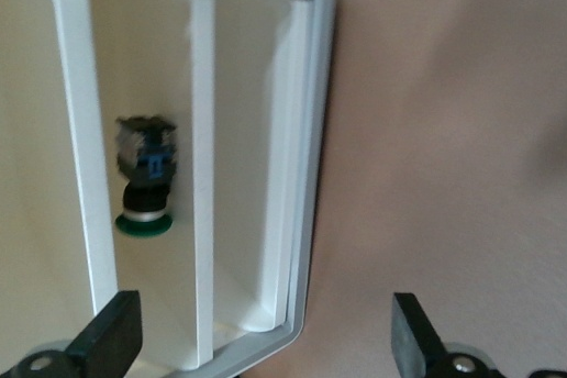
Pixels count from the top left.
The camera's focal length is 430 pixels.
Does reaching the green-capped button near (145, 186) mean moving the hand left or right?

Left

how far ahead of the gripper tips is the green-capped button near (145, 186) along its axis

11.9 cm

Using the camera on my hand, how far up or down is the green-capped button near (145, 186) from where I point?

3.2 cm up

